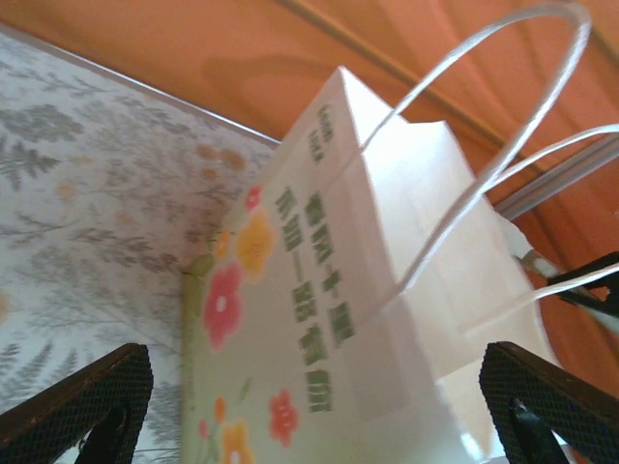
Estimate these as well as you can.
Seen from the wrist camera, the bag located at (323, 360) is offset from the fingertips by 0.004 m to the right.
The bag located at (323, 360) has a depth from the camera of 0.185 m.
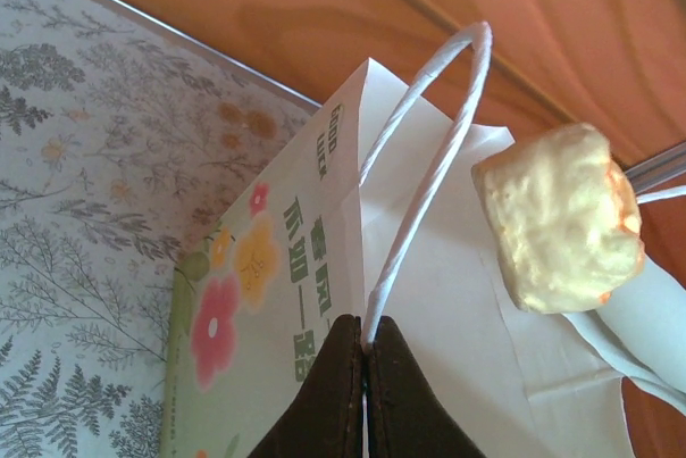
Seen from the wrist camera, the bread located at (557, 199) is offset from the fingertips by 0.059 m to the right.
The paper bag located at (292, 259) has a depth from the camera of 0.204 m.
